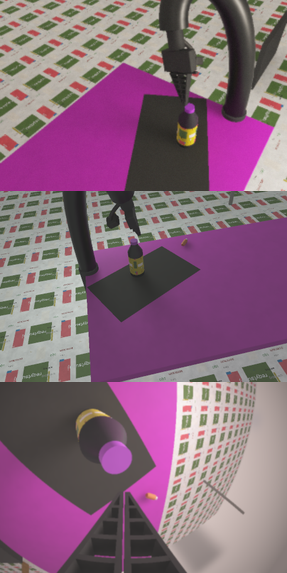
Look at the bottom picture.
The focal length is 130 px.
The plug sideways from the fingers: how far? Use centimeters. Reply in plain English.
The arm's lateral step to align the jaws with the plug is 8.5 cm right.
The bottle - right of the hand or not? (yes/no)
No
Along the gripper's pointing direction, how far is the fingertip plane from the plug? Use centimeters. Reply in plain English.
For the fingertips to be even with the plug, the arm must advance 26.9 cm.
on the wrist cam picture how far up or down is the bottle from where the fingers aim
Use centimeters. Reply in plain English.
Looking through the wrist camera, the vertical separation between the gripper's forward line and the bottle is 4.9 cm up.
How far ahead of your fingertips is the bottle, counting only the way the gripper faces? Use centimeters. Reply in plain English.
Along the gripper's pointing direction, the bottle lies ahead of the fingertips by 3.7 cm.
